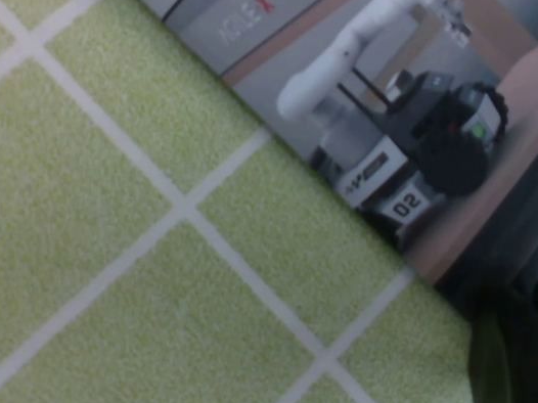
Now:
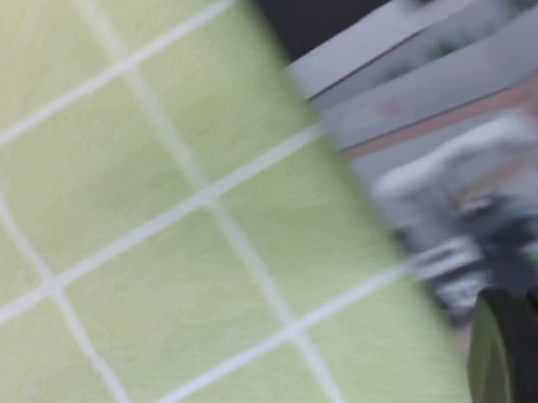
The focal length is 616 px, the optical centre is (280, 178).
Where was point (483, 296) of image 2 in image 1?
on the gripper
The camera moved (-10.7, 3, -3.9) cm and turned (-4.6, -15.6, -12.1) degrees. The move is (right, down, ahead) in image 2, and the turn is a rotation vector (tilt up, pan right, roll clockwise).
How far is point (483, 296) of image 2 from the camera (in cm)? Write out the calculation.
Match in image 1: it moves with the camera, so can't triangulate
Estimated depth ≈ 10.9 cm
